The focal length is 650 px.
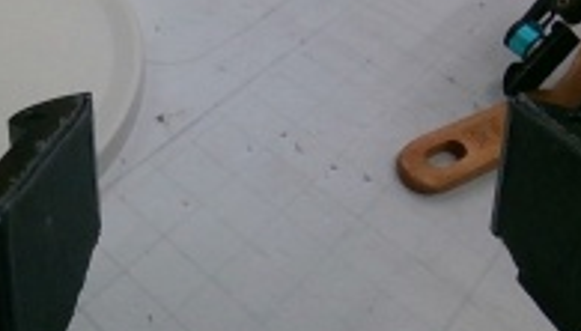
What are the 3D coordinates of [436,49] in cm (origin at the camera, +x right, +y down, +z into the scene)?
(7.3, -5.9, 32.7)

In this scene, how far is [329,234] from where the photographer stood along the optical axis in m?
0.248

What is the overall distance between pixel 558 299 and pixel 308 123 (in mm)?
195

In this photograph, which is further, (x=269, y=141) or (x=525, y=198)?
(x=269, y=141)

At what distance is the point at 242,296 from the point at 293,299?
0.018 metres

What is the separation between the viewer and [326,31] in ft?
1.055

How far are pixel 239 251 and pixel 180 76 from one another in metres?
0.092

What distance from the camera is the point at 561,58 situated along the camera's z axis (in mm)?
304

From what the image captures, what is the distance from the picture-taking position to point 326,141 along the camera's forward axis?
0.276 m

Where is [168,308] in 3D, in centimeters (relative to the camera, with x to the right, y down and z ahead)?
(-4.1, 4.8, 21.9)

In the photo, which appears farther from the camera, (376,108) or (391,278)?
(376,108)

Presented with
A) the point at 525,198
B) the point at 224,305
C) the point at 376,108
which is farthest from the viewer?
the point at 376,108

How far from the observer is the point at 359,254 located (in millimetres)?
244

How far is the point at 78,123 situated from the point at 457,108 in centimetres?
23.6

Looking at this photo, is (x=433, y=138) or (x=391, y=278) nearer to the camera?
(x=391, y=278)

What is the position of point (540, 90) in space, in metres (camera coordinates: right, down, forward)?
(0.120, -0.037, 0.320)

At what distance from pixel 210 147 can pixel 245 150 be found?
15 mm

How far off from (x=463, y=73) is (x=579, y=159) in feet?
0.790

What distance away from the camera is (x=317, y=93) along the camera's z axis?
0.293 metres

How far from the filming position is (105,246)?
22.8 cm

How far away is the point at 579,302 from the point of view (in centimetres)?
8.7

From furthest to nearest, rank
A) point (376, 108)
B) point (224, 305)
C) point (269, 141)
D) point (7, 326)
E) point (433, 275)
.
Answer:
point (376, 108) → point (269, 141) → point (433, 275) → point (224, 305) → point (7, 326)

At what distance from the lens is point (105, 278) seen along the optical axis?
0.725ft
